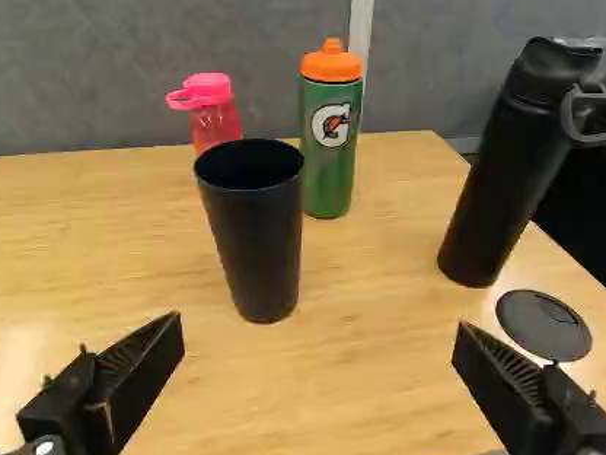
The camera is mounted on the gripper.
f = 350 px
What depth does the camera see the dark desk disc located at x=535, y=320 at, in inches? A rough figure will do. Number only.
15
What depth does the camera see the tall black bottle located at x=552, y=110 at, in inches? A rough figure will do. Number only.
11
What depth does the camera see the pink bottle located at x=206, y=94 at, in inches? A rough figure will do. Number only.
17
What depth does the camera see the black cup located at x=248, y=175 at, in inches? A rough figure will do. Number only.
13
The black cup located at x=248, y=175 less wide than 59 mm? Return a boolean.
False
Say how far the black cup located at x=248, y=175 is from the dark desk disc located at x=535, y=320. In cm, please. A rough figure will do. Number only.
34
